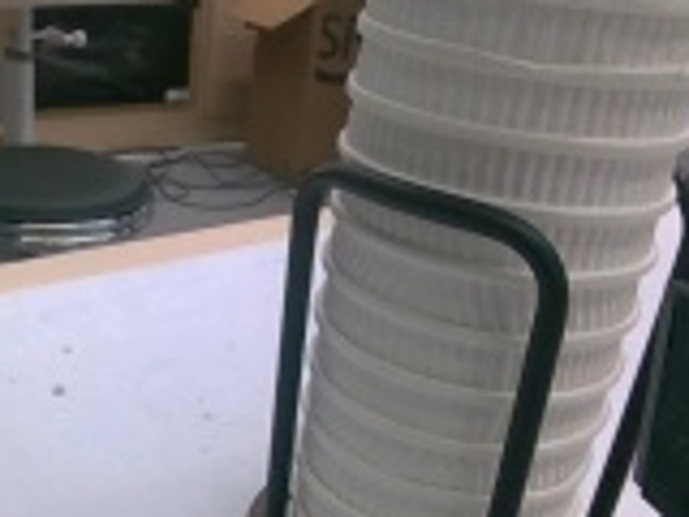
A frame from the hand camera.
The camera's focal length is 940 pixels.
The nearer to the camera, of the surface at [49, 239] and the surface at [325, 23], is the surface at [49, 239].
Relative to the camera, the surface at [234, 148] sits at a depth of three thousand ninety millimetres.
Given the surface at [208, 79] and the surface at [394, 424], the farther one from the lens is the surface at [208, 79].
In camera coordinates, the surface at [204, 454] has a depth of three hundred twenty-two millimetres.
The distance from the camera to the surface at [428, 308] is two hundred ten millimetres.
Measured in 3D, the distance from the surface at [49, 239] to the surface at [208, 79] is one thousand nine hundred thirty-two millimetres.
